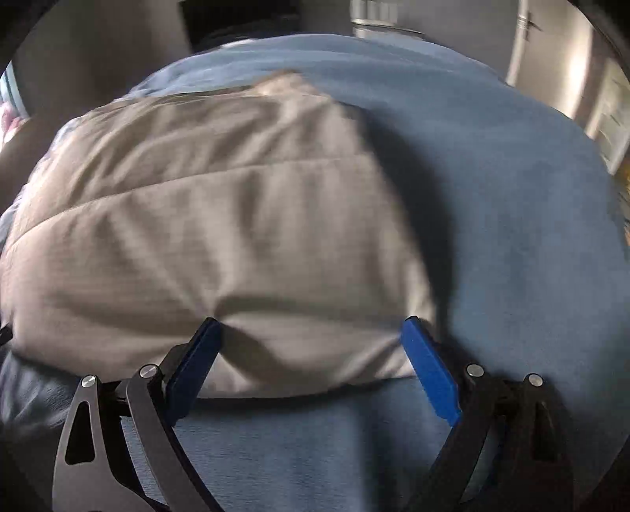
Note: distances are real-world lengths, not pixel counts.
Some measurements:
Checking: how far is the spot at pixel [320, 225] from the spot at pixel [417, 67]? 0.312 m.
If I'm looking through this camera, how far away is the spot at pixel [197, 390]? 0.075 m.
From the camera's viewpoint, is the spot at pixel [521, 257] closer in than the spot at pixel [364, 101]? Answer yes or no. Yes.
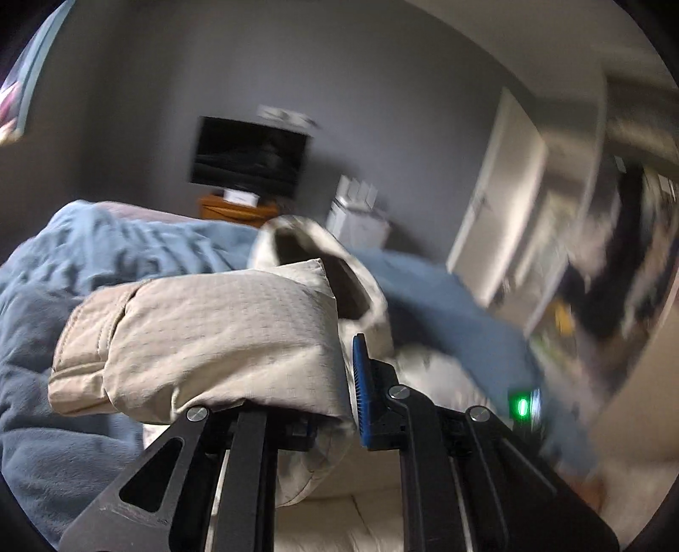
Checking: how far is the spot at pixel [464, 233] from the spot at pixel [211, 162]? 1.925 m.
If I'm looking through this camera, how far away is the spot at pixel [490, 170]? 1.715 m.
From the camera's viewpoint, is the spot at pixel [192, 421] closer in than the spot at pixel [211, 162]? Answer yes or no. Yes.
